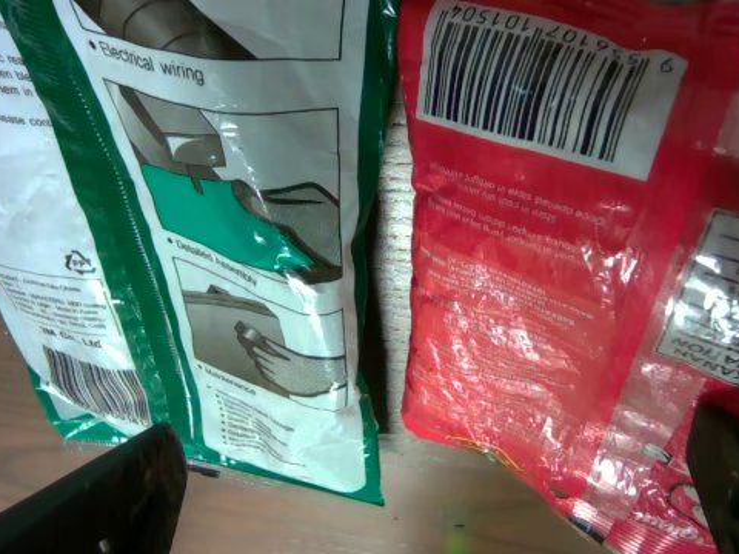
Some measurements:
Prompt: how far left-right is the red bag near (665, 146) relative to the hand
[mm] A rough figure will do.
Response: right 37 millimeters

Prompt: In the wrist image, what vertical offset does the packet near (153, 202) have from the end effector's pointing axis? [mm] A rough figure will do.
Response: up 39 millimeters

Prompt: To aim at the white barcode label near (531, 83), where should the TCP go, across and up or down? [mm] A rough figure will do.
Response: right 18 millimeters / up 66 millimeters

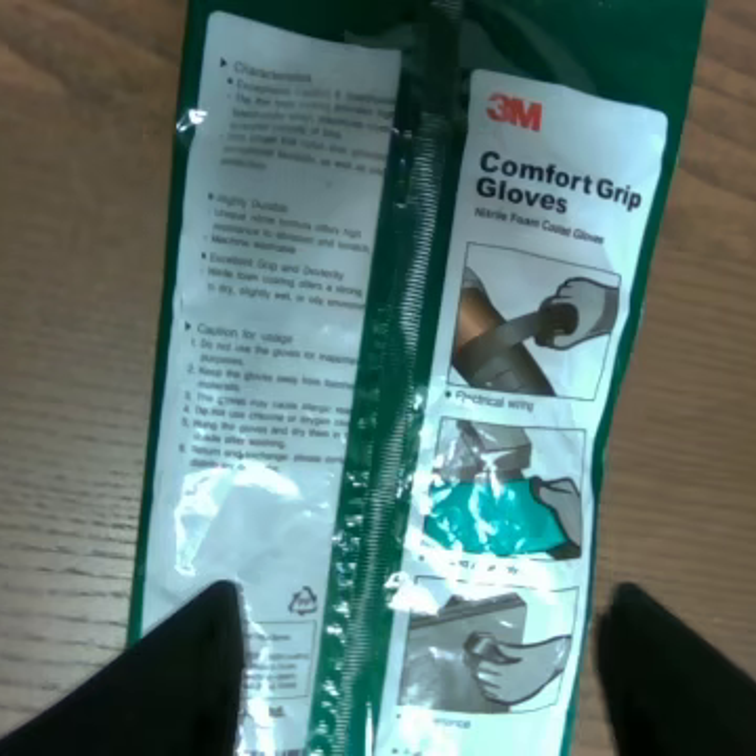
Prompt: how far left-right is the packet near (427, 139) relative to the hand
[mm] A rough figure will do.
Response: right 3 millimeters

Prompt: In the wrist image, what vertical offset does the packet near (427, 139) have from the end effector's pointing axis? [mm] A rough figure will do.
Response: up 50 millimeters

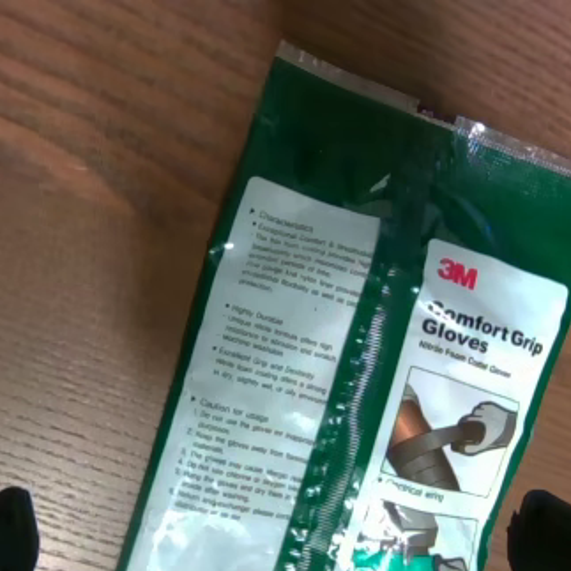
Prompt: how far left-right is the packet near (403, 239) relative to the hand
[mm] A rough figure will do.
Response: right 49 millimeters

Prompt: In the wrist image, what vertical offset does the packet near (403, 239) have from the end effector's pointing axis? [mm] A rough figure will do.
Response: up 7 millimeters

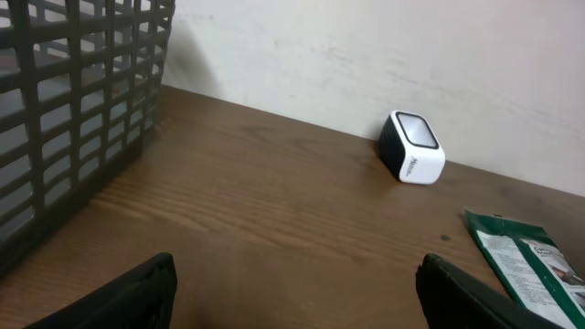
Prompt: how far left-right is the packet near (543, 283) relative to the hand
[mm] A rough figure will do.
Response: right 307 millimeters

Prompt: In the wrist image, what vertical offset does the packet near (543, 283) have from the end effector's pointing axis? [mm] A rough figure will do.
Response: down 218 millimeters

